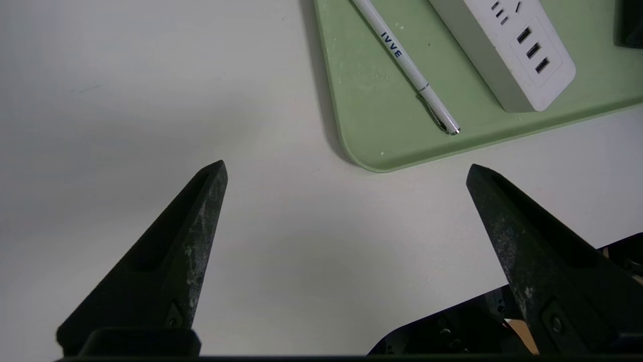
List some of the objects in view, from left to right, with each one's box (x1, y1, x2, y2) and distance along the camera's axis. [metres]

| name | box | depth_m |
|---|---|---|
| black plastic object | [57, 161, 228, 356] | 0.069 |
| green tray | [316, 0, 643, 172] | 0.249 |
| white pen | [353, 0, 460, 135] | 0.254 |
| white power strip | [430, 0, 576, 113] | 0.235 |
| black plastic object | [467, 164, 643, 354] | 0.072 |

